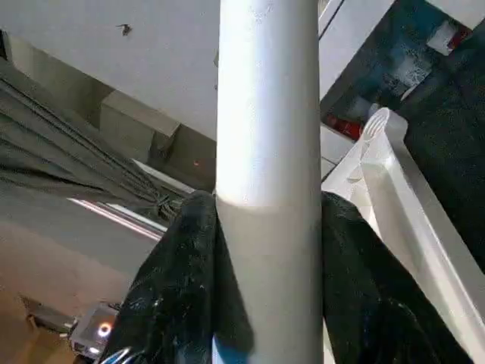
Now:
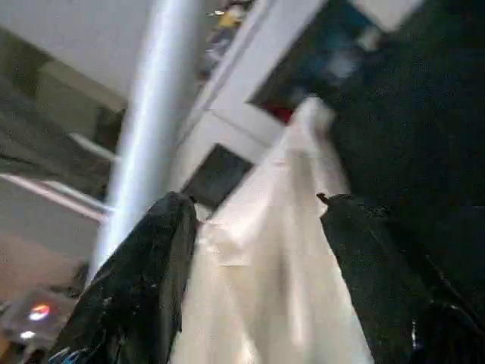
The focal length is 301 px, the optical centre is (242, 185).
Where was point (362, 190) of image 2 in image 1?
[461, 205]
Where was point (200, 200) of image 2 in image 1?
hidden
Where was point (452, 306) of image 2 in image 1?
on the gripper
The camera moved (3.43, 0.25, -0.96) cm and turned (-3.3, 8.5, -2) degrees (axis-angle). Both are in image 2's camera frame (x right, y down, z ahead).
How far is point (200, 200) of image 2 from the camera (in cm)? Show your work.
Same point in image 1: hidden, so can't triangulate
Estimated depth ~ 86.4 cm
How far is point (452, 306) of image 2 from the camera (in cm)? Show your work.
Same point in image 1: it moves with the camera, so can't triangulate
Estimated depth ~ 5.8 cm
